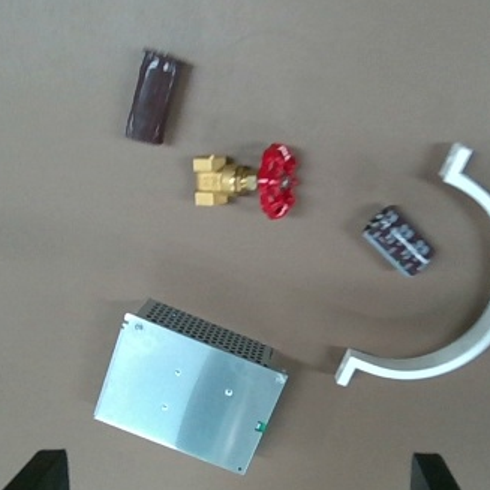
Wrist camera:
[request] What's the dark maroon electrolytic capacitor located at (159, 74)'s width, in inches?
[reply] 1.0
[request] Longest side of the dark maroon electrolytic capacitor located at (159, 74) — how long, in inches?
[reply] 2.4
